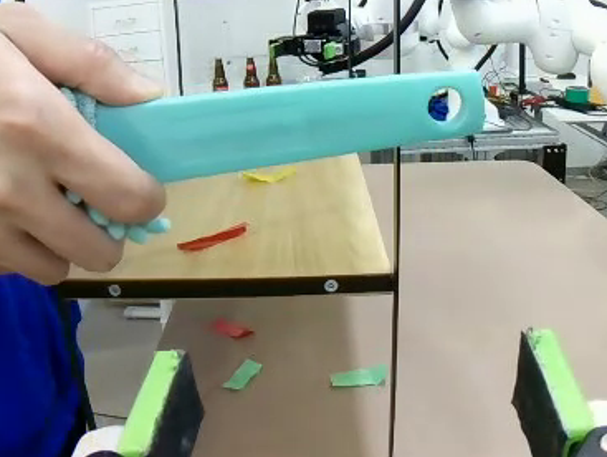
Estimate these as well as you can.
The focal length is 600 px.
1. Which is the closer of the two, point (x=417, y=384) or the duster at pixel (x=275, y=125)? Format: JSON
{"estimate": "duster at pixel (x=275, y=125)"}
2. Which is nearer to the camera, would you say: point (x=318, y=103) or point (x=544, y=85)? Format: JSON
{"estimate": "point (x=318, y=103)"}
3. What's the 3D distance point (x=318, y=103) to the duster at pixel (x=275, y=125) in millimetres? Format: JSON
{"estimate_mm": 17}
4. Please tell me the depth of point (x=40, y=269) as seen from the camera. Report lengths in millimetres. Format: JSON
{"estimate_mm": 197}
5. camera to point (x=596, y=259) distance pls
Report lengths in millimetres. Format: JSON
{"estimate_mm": 698}
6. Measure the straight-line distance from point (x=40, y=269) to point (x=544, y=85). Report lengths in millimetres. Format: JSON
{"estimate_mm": 3173}
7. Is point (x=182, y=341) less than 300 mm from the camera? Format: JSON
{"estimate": false}
